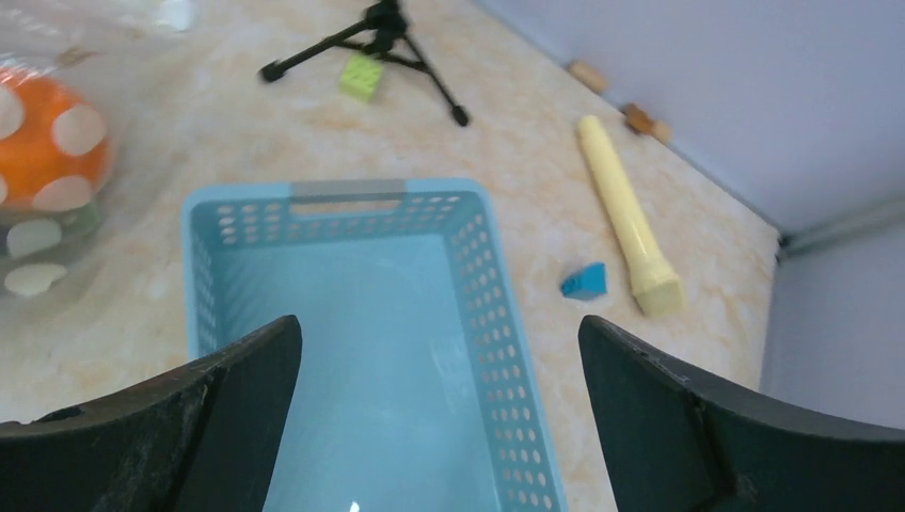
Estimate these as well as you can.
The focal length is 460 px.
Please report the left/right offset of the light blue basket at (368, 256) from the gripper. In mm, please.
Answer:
Close to 68 mm to the left.
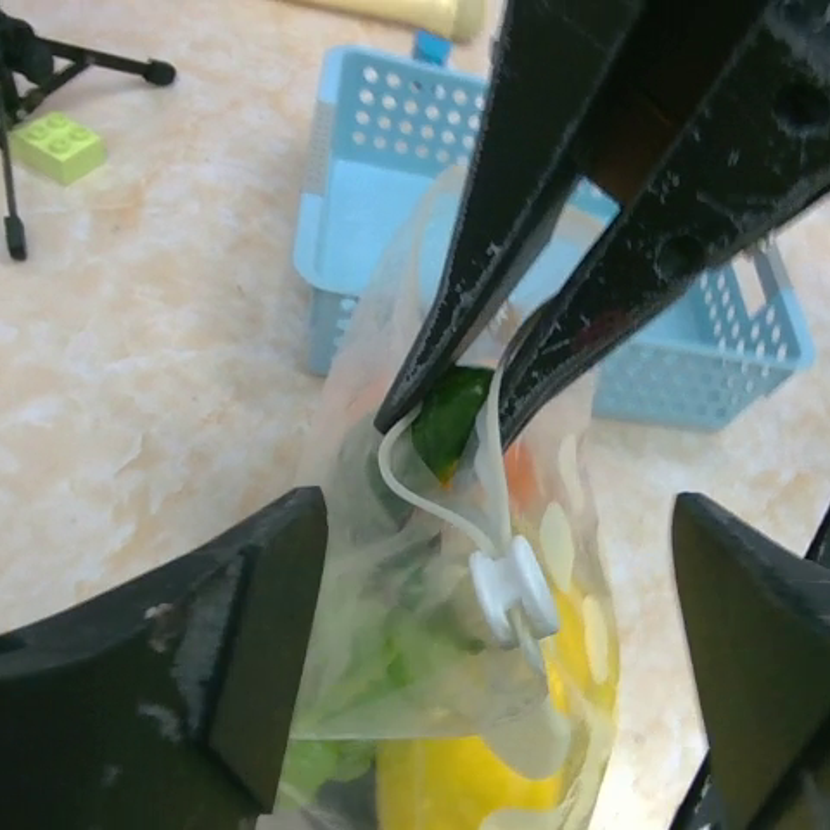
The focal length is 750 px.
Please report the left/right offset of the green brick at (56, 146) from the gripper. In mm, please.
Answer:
Close to 260 mm to the left.
